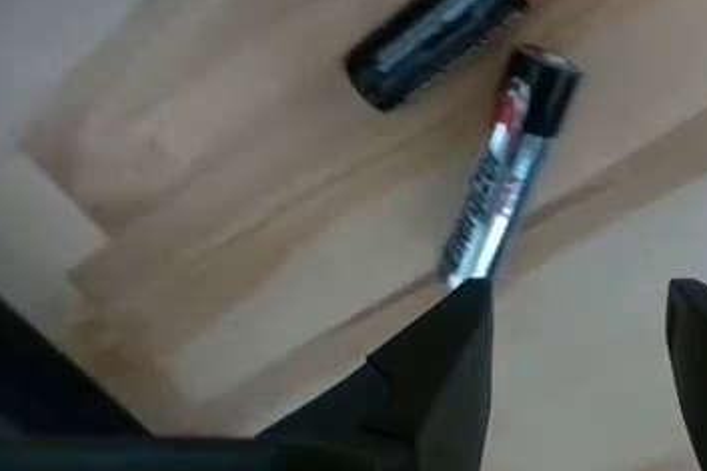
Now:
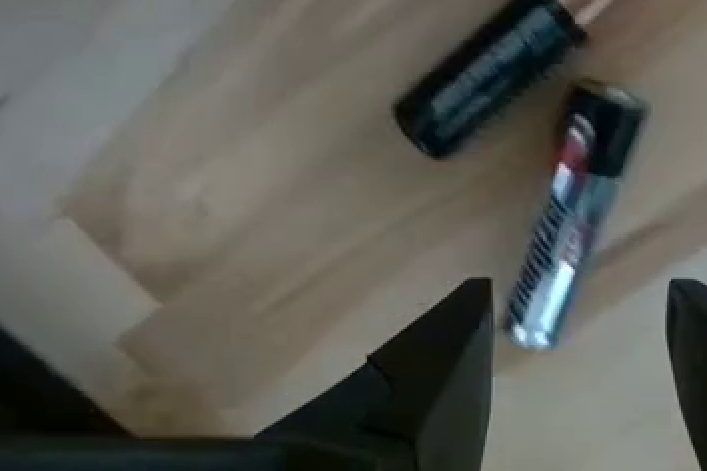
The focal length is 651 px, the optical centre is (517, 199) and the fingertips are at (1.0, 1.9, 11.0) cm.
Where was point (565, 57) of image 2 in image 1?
[507, 20]
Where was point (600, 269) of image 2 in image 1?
[534, 226]
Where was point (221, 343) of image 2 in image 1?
[169, 280]
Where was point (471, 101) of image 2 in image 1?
[418, 57]
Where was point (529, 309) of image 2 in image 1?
[464, 258]
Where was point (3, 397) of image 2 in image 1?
out of view
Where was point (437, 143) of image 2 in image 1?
[384, 96]
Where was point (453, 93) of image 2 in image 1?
[401, 48]
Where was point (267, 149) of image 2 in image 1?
[221, 93]
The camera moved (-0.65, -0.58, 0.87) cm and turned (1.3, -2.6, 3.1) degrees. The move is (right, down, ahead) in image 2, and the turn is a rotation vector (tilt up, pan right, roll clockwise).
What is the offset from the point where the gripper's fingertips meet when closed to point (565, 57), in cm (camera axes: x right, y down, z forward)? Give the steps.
In image 1: (507, 20)
Lens distortion: small
Corrected for the turn = (507, 20) rotated by (-1.3, 2.6, -3.1) degrees = (527, 36)
Parallax in x = 527 - 565 = -38 px
Pixels from centre = 527 - 517 = 10 px
Depth = (focal length * move right - pixels from centre * move ahead) / parallax = (651 * (-0.65) - 10 * 0.87) / (-38) = (-423.15 - 8.7) / (-38) = -431.85 / (-38) = 11.4 cm
Right of the camera = (x - centre x) * depth / focal length = (565 - 517) * 11.4 / 651 = 0.8 cm
Down from the camera = (y - centre y) * depth / focal length = (57 - 199) * 11.4 / 651 = -2.5 cm
From the fingertips = (right, down, depth) - fingertips = (0.8, -2.5, 11.4) - (1.0, 1.9, 11.0) = (-0.2, -4.4, 0.4) cm
Between the fingers? no
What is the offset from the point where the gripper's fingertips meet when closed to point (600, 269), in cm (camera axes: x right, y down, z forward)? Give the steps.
In image 1: (534, 226)
Lens distortion: small
Corrected for the turn = (534, 226) rotated by (-1.3, 2.6, -3.1) degrees = (565, 239)
Parallax in x = 565 - 600 = -35 px
Pixels from centre = 565 - 517 = 48 px
Depth = (focal length * move right - pixels from centre * move ahead) / parallax = (651 * (-0.65) - 48 * 0.87) / (-35) = (-423.15 - 41.76) / (-35) = -464.91 / (-35) = 13.3 cm
Right of the camera = (x - centre x) * depth / focal length = (600 - 517) * 13.3 / 651 = 1.7 cm
Down from the camera = (y - centre y) * depth / focal length = (269 - 199) * 13.3 / 651 = 1.4 cm
From the fingertips = (right, down, depth) - fingertips = (1.7, 1.4, 13.3) - (1.0, 1.9, 11.0) = (0.7, -0.5, 2.3) cm
Between the fingers? no
